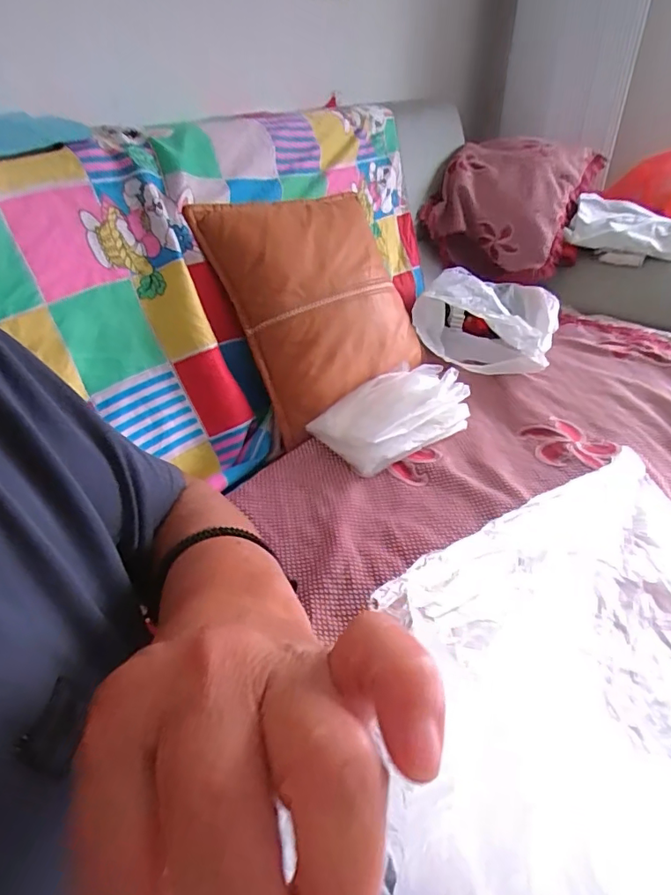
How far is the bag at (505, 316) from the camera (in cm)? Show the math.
Edge pixels: (413, 306), (553, 340)
Real size ~ 29.5 cm
Size in pixels = sqrt((553 - 413)**2 + (340 - 306)**2) = 144 px
Focal length ~ 520 px
Distance = focal length * real size / size in pixels = 520 * 29.5 / 144 = 106.5 cm
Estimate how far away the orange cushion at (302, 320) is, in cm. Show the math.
Edge pixels: (187, 205), (293, 449)
Real size ~ 45.5 cm
Size in pixels = sqrt((293 - 187)**2 + (449 - 205)**2) = 266 px
Distance = focal length * real size / size in pixels = 520 * 45.5 / 266 = 88.9 cm
